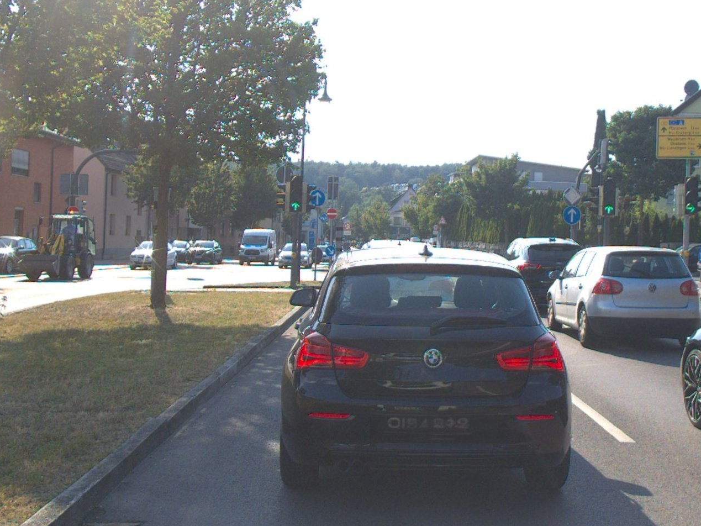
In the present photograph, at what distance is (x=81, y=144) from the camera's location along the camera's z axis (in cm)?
1858

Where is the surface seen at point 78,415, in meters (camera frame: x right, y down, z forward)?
(-2.09, 1.12, 7.00)

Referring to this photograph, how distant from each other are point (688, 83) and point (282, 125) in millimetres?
65927

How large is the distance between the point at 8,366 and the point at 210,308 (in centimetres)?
921

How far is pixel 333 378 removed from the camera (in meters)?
4.93

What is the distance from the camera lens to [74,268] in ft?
111

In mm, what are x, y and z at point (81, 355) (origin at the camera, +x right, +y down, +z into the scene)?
(-3206, 1048, 10842)

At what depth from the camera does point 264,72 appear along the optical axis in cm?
1615

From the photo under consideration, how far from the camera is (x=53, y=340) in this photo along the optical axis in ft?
40.5

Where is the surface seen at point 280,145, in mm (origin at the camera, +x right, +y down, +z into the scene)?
(-1299, -2094, 16719)

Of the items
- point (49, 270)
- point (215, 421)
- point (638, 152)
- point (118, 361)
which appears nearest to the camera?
point (215, 421)

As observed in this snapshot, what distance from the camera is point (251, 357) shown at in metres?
11.1

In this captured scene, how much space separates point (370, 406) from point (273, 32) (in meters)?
14.1

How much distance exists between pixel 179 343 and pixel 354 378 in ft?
23.9

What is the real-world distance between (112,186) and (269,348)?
176 ft

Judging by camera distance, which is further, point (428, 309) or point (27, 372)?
point (27, 372)

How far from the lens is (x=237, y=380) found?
964cm

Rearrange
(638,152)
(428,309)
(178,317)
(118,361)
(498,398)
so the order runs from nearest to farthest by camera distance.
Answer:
(498,398) < (428,309) < (118,361) < (178,317) < (638,152)

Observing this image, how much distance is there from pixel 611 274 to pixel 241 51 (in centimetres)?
714

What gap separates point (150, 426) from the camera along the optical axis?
674 cm

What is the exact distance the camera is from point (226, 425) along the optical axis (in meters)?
7.40

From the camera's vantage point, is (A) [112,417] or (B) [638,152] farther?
(B) [638,152]

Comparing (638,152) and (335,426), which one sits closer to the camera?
(335,426)
